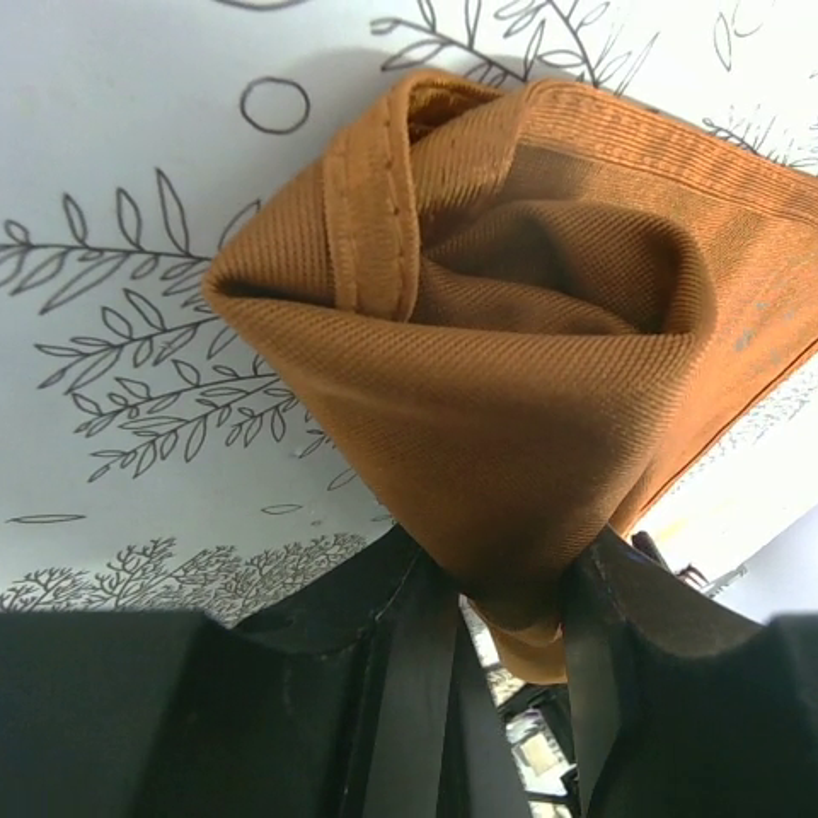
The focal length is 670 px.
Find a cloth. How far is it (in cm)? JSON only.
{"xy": [527, 293], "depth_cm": 9.1}
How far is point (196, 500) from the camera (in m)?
0.10
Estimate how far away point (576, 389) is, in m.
0.08
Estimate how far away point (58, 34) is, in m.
0.05
